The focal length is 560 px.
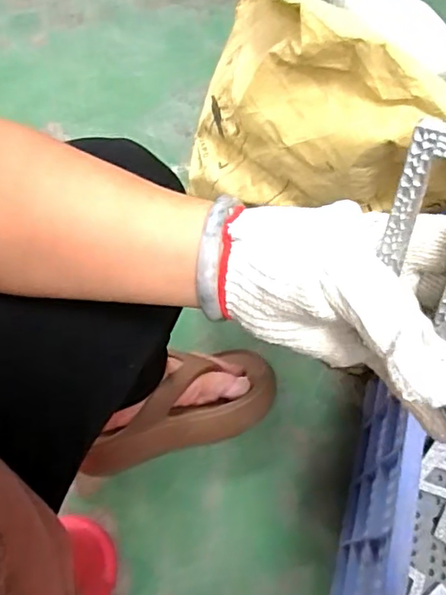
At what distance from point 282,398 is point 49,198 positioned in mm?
560

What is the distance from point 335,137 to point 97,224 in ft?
0.728

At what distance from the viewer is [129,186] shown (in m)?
0.289

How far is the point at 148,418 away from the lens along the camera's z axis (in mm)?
683

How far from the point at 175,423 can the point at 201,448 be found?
0.268ft

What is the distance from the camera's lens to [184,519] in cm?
71.5

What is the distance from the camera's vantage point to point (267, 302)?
0.262 meters

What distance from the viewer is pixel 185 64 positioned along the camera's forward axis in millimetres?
1049

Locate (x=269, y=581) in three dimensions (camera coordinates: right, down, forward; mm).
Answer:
(56, 320, 682)

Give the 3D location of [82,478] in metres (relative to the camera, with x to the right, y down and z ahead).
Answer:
(-0.174, 0.220, 0.734)

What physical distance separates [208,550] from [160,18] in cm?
96.2

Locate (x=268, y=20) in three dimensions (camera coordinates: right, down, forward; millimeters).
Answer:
(43, -260, 490)

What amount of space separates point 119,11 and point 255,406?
87.4cm

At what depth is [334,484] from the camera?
2.344 feet

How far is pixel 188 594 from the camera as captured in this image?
0.685m

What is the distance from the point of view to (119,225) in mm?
276

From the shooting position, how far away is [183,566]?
0.697 metres
